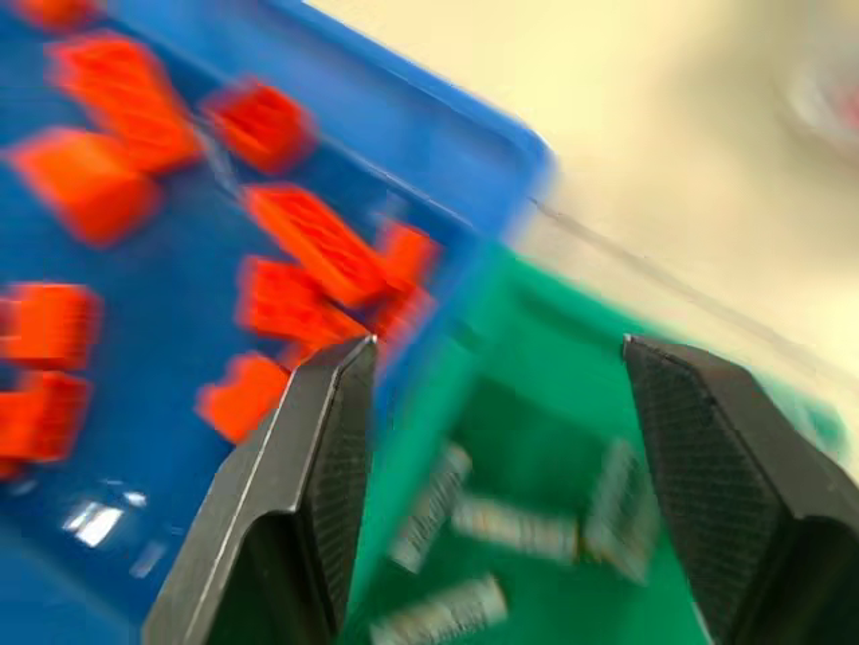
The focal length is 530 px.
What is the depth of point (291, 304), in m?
0.210
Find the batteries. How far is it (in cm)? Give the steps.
Position in the image: (431, 507)
Edge pixels: (401, 566), (462, 449)
Span in the image = sqrt((462 - 401)^2 + (566 - 449)^2) = 132 px
Physical span ≈ 4.8 cm
Depth = focal length * physical span / span in the image = 530 * 4.8 / 132 = 19.3 cm
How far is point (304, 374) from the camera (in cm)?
7.7
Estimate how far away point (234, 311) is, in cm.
21.6
